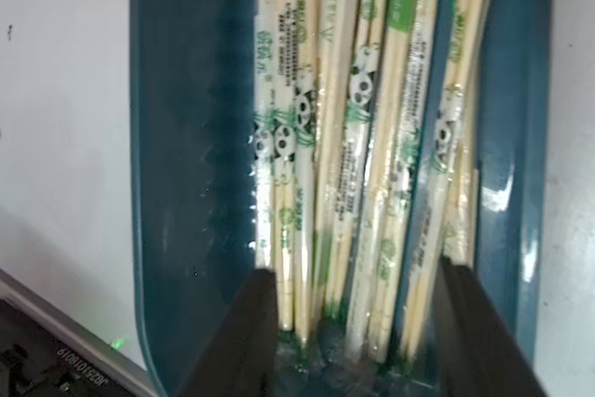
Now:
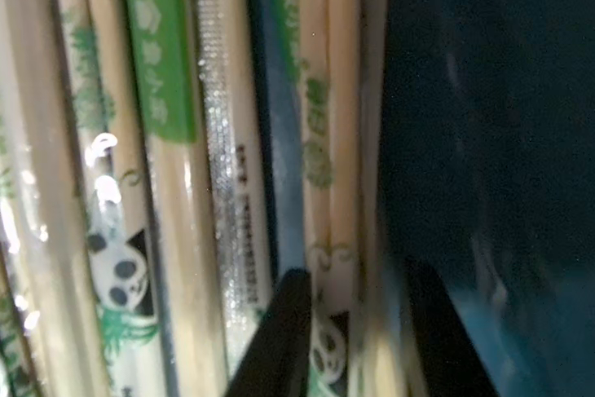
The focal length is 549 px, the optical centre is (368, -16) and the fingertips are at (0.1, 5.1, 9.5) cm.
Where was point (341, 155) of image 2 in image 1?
[466, 49]
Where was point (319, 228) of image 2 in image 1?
[450, 80]
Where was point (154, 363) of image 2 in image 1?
[364, 134]
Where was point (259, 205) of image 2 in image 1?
[426, 70]
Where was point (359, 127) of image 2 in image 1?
[475, 38]
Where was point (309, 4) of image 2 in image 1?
out of view
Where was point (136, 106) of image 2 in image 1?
[386, 14]
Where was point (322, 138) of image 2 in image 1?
[459, 41]
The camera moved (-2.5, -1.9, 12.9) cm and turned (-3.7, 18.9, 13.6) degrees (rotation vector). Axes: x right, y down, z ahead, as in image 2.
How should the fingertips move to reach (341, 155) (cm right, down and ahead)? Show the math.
Match in image 1: (466, 49)
Lens distortion: small
Without the rotation = (466, 49) rotated by (3.7, -18.9, -13.6) degrees = (293, 10)
Shift in y = 10 - 155 = -145 px
Pixels from centre = 10 - (-16) = 26 px
Depth = (focal length · move down - pixels from centre · move ahead) / shift = (549 · (-1.9) - 26 · 12.9) / (-145) = (-1043.1 - 335.4) / (-145) = -1378.5 / (-145) = 9.5 cm
Right of the camera ≈ -0.5 cm
Down from the camera ≈ 2.8 cm
Offset = (right, down, depth) - fingertips = (-0.5, 2.8, 9.5) - (0.1, 5.1, 9.5) = (-0.6, -2.3, 0.0) cm
Would the fingertips close on that exact spot? no
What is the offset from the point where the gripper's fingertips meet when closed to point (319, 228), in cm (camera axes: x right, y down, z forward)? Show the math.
Match in image 1: (450, 80)
Lens distortion: small
Without the rotation = (450, 80) rotated by (3.7, -18.9, -13.6) degrees = (285, 44)
Shift in y = 44 - 228 = -184 px
Pixels from centre = 44 - (-16) = 60 px
Depth = (focal length · move down - pixels from centre · move ahead) / shift = (549 · (-1.9) - 60 · 12.9) / (-184) = (-1043.1 - 774) / (-184) = -1817.1 / (-184) = 9.9 cm
Right of the camera ≈ -0.9 cm
Down from the camera ≈ 4.1 cm
Offset = (right, down, depth) - fingertips = (-0.9, 4.1, 9.9) - (0.1, 5.1, 9.5) = (-1.0, -1.0, 0.4) cm
Would the fingertips close on that exact spot? maybe
